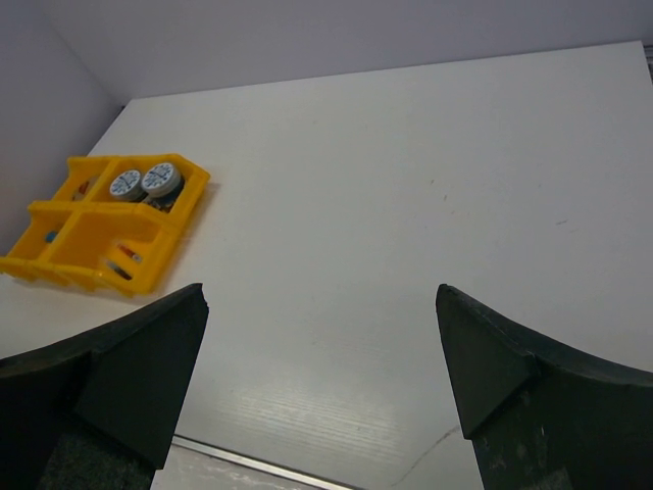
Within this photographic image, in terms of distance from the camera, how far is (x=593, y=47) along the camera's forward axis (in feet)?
2.12

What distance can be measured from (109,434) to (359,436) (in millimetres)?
373

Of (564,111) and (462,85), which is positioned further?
(462,85)

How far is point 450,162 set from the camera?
594 mm

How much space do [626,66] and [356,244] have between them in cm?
49.6

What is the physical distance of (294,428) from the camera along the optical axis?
0.44 m

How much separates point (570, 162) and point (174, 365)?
569 millimetres

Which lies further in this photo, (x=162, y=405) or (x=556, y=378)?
(x=162, y=405)

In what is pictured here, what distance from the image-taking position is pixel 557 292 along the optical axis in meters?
0.44

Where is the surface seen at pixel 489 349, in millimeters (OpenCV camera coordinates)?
(38, 26, 98)

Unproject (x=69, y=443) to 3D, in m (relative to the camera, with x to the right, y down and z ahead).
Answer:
(-0.050, 0.038, 0.074)

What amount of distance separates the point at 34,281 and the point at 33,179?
0.28m

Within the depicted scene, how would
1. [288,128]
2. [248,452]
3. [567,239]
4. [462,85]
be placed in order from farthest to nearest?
[288,128] → [462,85] → [567,239] → [248,452]

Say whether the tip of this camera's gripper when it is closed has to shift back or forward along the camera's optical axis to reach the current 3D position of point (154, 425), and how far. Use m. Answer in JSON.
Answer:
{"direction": "back", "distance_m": 0.042}

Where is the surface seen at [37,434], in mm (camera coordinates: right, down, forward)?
(-50, 32, 66)

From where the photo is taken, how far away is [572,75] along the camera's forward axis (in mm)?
625

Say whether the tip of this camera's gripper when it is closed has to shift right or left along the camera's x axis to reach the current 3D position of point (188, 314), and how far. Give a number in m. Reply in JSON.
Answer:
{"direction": "left", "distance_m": 0.042}

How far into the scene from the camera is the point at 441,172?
588 mm

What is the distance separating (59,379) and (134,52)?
3.375 ft

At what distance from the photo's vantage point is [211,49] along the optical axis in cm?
84.1

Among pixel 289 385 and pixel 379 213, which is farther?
pixel 379 213

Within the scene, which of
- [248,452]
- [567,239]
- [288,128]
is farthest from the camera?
[288,128]

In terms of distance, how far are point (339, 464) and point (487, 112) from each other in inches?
21.36

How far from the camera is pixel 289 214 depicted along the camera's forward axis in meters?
0.63

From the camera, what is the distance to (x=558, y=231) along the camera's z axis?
48.2cm

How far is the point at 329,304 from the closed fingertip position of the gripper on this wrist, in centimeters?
37.2

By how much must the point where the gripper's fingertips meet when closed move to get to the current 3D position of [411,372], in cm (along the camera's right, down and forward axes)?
(8.9, 12.3, 28.8)
